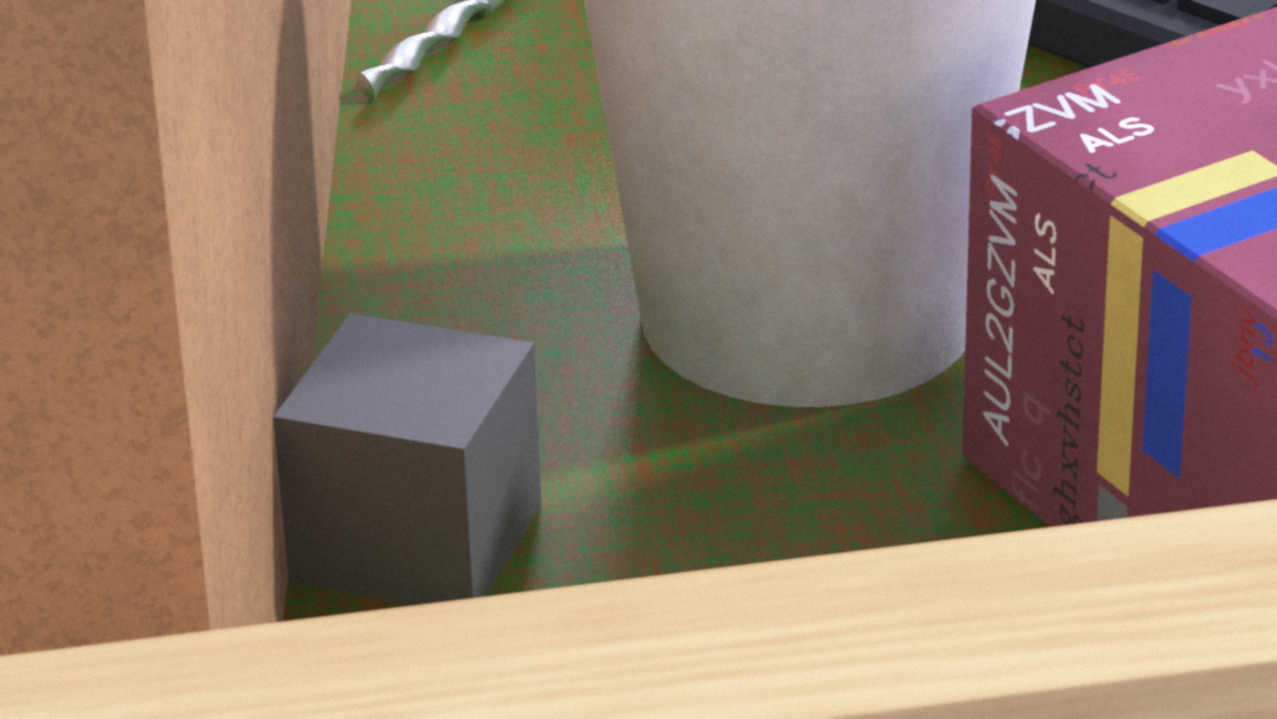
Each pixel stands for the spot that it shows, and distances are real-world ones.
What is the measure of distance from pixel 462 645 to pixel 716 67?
306 millimetres

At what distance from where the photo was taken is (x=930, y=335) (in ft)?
2.040

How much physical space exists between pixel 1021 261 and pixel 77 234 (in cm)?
17.7

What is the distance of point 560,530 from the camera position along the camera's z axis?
0.595 meters

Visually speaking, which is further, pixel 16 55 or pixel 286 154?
pixel 286 154

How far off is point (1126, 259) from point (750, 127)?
0.070m

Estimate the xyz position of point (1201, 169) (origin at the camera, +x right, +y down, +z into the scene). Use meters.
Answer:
(0.083, -0.028, 0.555)

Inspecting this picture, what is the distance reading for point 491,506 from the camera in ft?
1.890

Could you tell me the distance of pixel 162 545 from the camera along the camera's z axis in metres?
0.474

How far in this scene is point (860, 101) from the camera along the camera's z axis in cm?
58.3

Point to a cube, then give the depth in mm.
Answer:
[409,462], 564 mm

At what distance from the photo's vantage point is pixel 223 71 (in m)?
0.514

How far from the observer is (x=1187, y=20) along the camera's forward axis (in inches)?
27.74

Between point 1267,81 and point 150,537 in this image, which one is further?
point 1267,81

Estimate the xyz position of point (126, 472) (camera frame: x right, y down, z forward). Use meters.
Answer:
(-0.064, 0.014, 0.468)

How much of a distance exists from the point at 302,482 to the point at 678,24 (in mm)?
91

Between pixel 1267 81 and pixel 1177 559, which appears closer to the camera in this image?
pixel 1177 559

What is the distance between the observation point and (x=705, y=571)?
11.49 inches
